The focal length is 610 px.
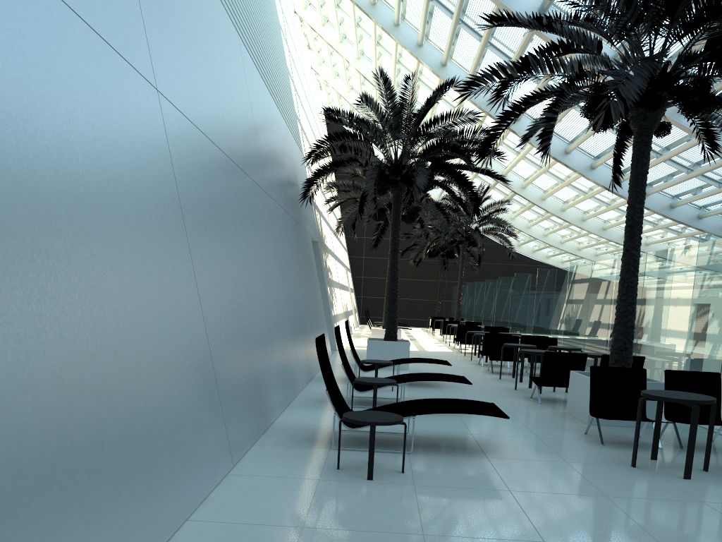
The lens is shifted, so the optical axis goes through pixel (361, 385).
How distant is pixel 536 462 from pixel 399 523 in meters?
2.46

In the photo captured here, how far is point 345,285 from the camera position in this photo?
29.2 m

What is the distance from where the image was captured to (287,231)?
38.7 ft

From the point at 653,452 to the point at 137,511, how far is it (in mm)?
5452

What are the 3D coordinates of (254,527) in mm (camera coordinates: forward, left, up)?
(4155, 717, -959)

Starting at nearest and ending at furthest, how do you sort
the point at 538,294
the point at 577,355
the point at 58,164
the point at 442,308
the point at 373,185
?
the point at 58,164 < the point at 577,355 < the point at 373,185 < the point at 538,294 < the point at 442,308

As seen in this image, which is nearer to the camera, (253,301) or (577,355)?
(253,301)

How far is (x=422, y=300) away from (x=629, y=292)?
99.9ft

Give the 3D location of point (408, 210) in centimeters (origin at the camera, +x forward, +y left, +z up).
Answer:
(2035, -158, 578)

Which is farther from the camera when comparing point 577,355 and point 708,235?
point 577,355

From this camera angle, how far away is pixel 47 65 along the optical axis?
3299 millimetres

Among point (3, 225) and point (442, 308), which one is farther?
point (442, 308)

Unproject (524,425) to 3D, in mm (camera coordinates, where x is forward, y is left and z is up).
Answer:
(8229, -2185, -540)

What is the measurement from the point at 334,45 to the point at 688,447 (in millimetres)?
24425

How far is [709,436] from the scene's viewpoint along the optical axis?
6.25 m

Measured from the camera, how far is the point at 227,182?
7.25 m

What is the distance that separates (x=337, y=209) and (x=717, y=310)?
1100 inches

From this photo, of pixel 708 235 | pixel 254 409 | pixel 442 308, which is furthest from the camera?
pixel 442 308

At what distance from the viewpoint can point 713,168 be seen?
1565 centimetres

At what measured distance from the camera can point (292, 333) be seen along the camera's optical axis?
10.3 meters

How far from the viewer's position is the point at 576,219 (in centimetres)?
2575

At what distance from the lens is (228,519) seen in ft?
14.0

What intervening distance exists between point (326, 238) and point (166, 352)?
18.2 m
